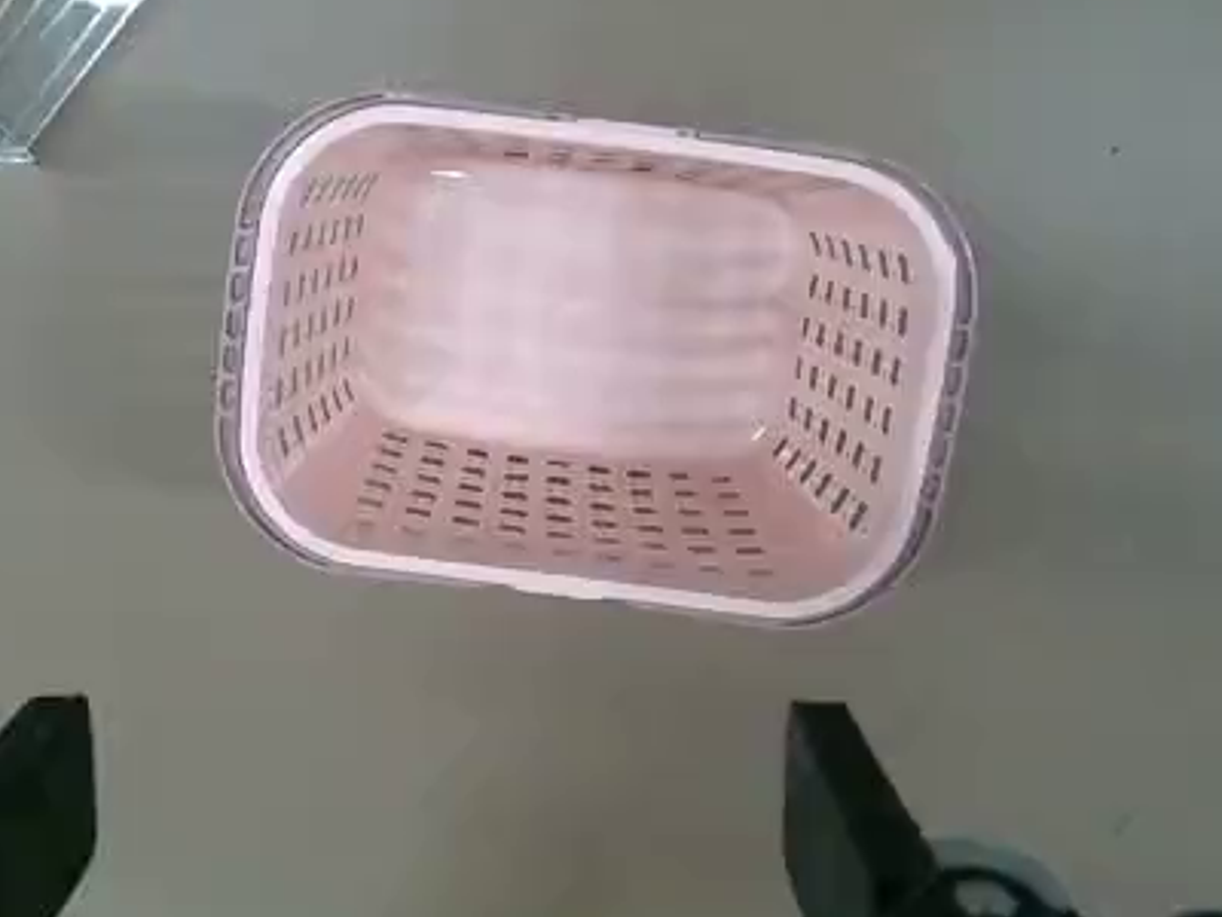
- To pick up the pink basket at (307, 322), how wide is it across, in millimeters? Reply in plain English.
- The estimated width of the pink basket at (307, 322) is 197mm.
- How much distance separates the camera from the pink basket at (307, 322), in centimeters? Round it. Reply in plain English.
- Along the camera's viewing axis, the pink basket at (307, 322) is 54cm out.
